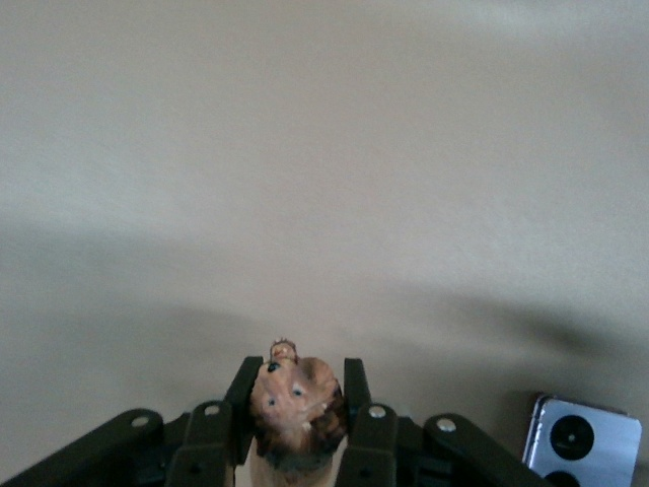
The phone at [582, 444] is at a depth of 0.271 meters.
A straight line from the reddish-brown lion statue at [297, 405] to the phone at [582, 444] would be 0.255 meters long.
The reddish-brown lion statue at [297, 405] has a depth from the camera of 0.120 meters.
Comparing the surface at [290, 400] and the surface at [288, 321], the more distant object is the surface at [288, 321].
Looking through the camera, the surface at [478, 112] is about 0.285 meters away.
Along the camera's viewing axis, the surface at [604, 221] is 0.289 meters out.
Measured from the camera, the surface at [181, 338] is 0.270 meters away.
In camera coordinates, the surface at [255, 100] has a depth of 0.276 meters.
